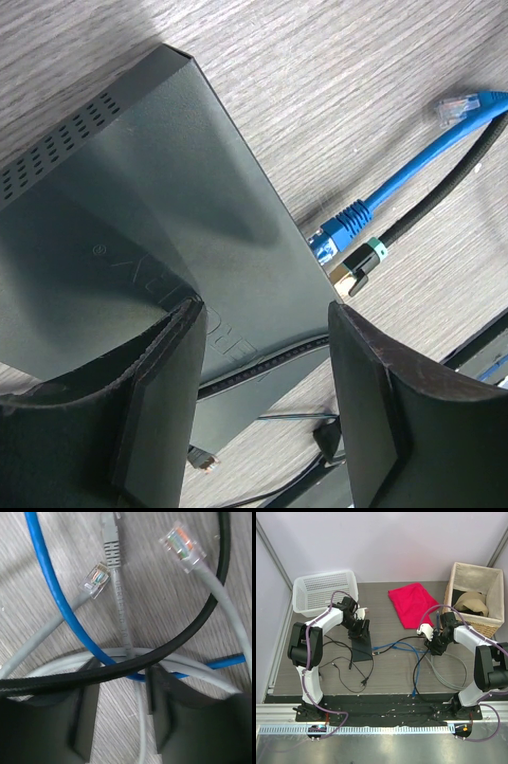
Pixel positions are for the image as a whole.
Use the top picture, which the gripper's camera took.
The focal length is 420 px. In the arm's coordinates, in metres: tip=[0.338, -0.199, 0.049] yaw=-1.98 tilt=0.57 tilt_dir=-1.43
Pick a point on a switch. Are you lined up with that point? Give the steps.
Switch: pixel (125, 243)
Going straight down, the gripper lands at: (248, 288)
Offset right in the image: about -0.040 m
Offset up in the image: about 0.033 m
Image right, in the arm's axes = (cos(yaw), sin(yaw)) = (cos(-1.98), sin(-1.98)) = (-0.398, -0.917)
Image up, in the arm's axes = (-sin(yaw), cos(yaw)) = (0.917, -0.398)
Move = offset right * image right + offset up * image up = -0.040 * (-0.398, -0.917) + 0.033 * (0.917, -0.398) = (0.046, 0.024) m
Goal = tip + move = (0.338, -0.199) + (0.046, 0.024) = (0.384, -0.175) m
Length of the move = sqrt(0.046^2 + 0.024^2) = 0.052 m
Lined up (within 0.02 m)? 0.052 >= 0.02, so no
